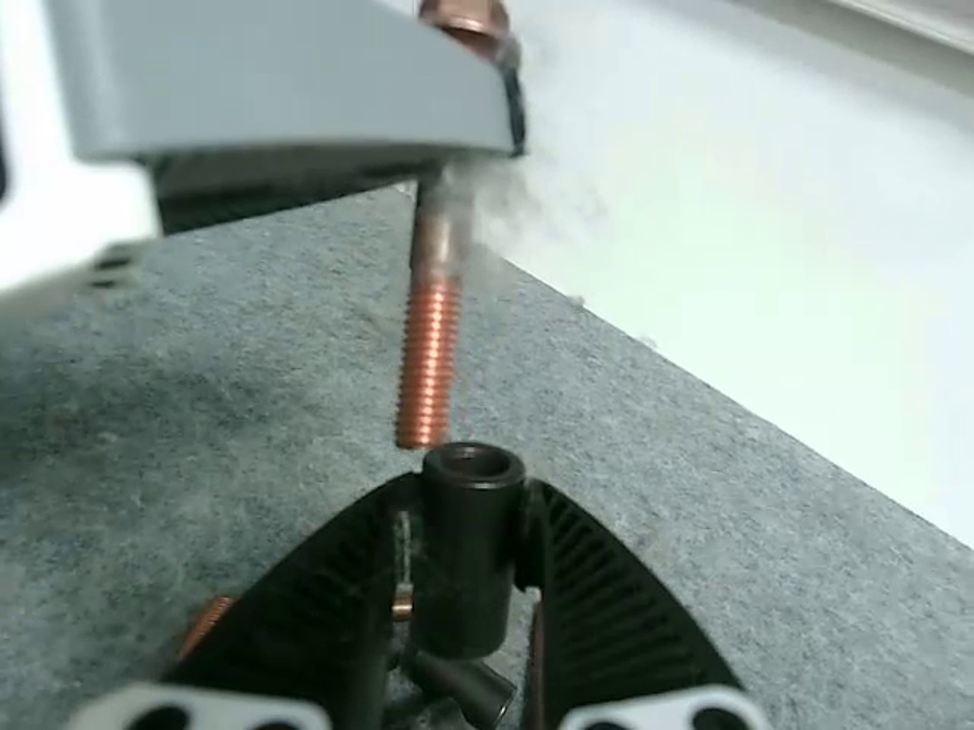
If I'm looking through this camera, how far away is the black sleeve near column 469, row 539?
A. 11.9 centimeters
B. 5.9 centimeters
A.
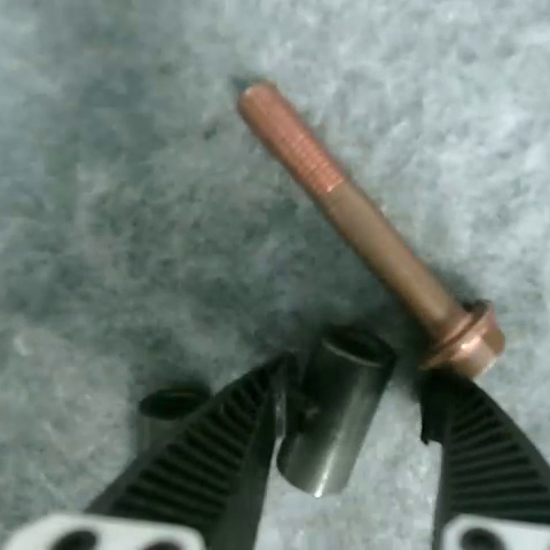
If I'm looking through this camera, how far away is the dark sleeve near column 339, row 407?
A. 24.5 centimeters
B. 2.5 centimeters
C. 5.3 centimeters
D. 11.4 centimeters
D.
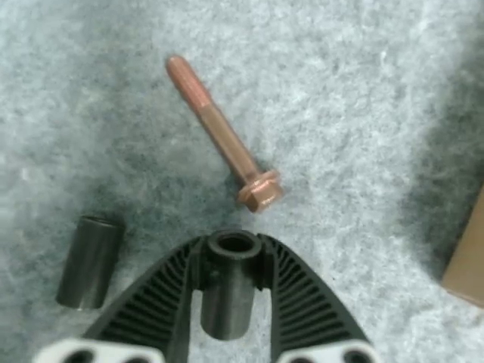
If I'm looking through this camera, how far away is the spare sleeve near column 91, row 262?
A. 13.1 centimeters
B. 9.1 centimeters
A.
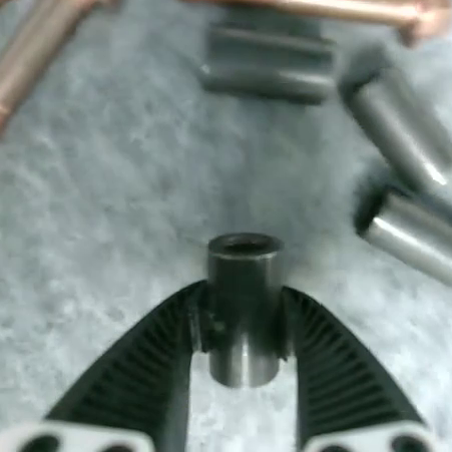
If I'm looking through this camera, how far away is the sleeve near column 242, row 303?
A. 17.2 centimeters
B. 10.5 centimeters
B.
